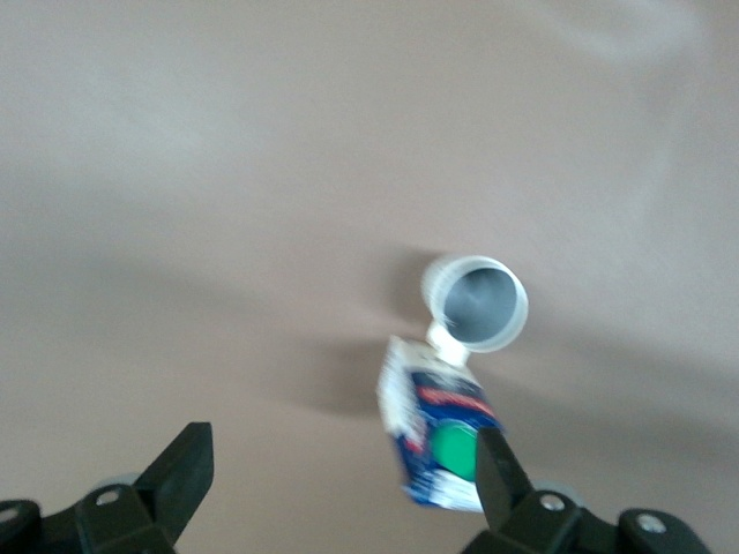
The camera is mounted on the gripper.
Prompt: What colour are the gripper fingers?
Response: The gripper fingers are black.

Prompt: i need the depth for the milk located at 439,439
(Unit: centimetres)
Response: 33.3

Prompt: What is the distance between the camera and the cup located at 475,302, in centimetres?
Response: 49.9

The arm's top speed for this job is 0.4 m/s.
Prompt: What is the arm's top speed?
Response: The arm's top speed is 0.4 m/s.

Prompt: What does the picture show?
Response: A white cup and a small blue and white carton sit on a plain pale surface, with two black gripper fingers at the bottom edge.

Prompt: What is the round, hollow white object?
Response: A cup

